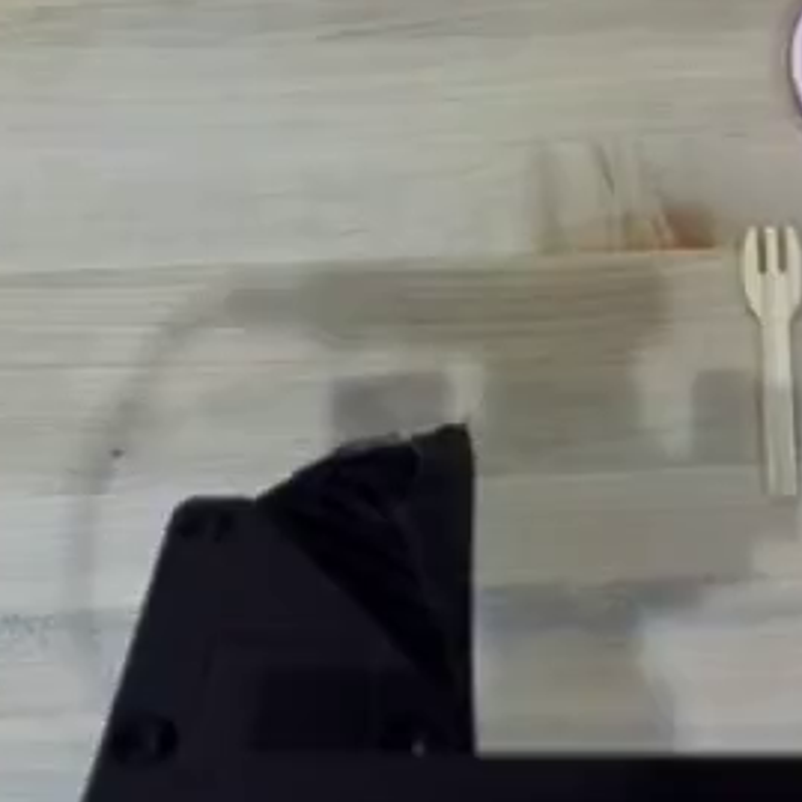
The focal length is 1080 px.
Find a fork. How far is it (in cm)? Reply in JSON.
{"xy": [776, 347], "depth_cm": 45.5}
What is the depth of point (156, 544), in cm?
44.2
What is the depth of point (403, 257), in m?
0.447
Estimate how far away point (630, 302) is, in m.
0.452
